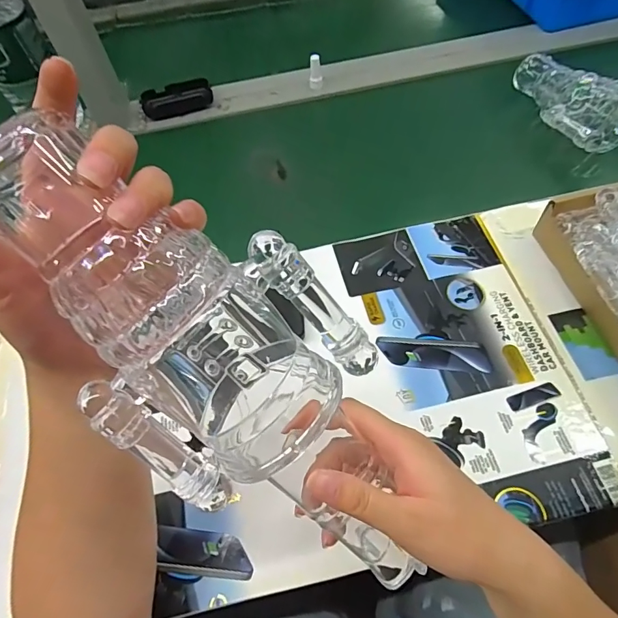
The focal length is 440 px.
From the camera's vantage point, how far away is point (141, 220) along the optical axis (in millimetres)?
167

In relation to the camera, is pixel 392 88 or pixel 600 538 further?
pixel 392 88

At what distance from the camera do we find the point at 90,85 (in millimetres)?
598

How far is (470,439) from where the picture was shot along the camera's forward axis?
408mm

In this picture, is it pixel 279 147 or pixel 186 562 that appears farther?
pixel 279 147

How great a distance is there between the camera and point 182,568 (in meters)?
0.365

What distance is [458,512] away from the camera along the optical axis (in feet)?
0.746

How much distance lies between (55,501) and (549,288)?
49.3 cm

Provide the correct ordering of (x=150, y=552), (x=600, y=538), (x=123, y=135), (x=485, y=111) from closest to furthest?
(x=123, y=135)
(x=150, y=552)
(x=600, y=538)
(x=485, y=111)

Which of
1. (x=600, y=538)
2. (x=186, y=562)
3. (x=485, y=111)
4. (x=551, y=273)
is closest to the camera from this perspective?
(x=186, y=562)

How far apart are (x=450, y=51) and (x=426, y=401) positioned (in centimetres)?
62.4

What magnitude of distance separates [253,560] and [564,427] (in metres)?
0.306

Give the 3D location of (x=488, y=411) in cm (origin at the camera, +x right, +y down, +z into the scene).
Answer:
(17.3, 9.9, 41.8)

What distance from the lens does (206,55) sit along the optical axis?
90.7cm

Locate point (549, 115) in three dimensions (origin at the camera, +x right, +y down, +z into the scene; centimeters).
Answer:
(32.9, -26.5, 59.5)

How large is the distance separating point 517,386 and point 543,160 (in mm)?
380

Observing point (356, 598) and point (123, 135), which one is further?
point (356, 598)

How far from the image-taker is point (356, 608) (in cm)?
54.9

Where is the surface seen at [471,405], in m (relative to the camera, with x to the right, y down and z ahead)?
(0.158, 0.094, 0.422)

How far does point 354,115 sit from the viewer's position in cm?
67.3

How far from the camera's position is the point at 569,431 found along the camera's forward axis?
407mm

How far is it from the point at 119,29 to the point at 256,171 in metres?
0.536

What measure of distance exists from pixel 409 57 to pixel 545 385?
23.48 inches
